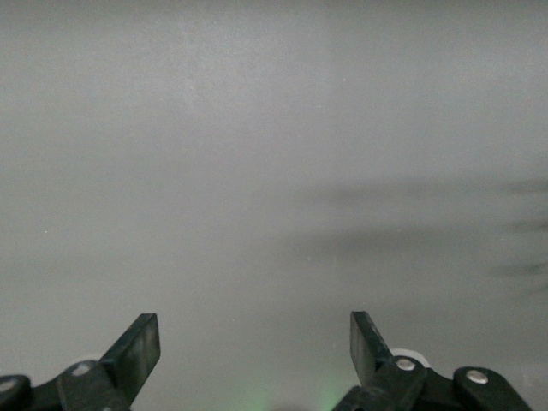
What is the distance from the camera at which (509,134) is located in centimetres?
50.4

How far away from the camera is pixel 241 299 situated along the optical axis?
1.961 ft

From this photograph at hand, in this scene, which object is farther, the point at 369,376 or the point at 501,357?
the point at 501,357

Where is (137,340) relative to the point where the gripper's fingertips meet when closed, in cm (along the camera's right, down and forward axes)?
(-4.4, -1.1, -3.6)

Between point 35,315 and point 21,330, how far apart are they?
0.047 meters

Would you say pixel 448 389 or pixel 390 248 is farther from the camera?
pixel 390 248

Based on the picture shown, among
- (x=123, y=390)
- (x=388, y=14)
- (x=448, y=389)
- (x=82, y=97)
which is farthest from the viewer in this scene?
(x=82, y=97)

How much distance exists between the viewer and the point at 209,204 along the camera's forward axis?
55.1 centimetres

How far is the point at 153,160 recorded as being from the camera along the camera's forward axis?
1.749 ft

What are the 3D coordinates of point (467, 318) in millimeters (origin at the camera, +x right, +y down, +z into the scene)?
(345, 198, 594)

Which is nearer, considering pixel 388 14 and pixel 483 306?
pixel 388 14

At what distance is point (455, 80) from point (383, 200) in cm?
20.6

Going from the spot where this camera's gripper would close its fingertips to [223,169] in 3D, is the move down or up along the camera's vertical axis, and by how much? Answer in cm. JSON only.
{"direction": "up", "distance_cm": 12.5}

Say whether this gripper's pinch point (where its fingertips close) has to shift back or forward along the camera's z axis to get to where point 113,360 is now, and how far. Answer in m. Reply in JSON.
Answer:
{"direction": "back", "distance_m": 0.049}

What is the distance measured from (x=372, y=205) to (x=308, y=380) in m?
0.366

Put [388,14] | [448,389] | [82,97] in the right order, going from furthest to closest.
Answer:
[82,97]
[388,14]
[448,389]

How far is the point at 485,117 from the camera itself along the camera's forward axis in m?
0.499

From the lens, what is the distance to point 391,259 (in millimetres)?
567

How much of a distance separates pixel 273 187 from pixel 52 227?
39.1cm

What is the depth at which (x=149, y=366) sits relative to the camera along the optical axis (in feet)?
0.466

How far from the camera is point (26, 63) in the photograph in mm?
498

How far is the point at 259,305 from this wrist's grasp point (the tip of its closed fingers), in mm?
450

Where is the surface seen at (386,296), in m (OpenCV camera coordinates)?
(0.195, 0.155, 0.587)

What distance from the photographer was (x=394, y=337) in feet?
1.999

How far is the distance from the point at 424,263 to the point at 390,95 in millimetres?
285

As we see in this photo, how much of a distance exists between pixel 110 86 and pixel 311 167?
33.2 centimetres

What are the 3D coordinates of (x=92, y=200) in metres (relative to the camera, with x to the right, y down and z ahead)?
(-0.311, -0.014, 0.556)
